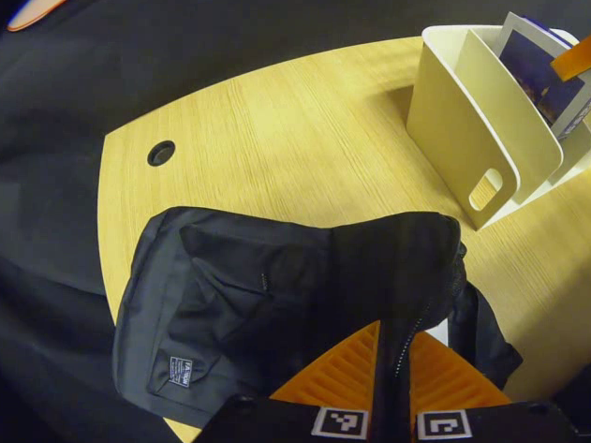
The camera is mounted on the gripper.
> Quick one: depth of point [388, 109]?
Looks like 465 mm.
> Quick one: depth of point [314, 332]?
Looks like 307 mm.
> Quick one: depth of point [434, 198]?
Looks like 382 mm.
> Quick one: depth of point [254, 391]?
Looks like 281 mm.
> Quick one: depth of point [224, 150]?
Looks like 484 mm.
